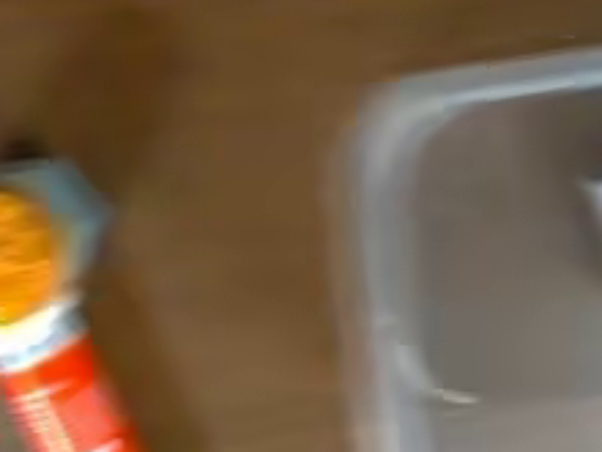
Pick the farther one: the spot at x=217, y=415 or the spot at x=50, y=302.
My answer is the spot at x=217, y=415.
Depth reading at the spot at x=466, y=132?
Looks like 28.3 cm.
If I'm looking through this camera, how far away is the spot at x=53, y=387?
26.8 cm, roughly.
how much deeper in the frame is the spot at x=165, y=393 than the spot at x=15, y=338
Depth difference is 4.4 cm.
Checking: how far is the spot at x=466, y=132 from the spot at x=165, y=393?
They're about 13.1 cm apart.
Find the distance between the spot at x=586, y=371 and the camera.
30.1 cm or so.
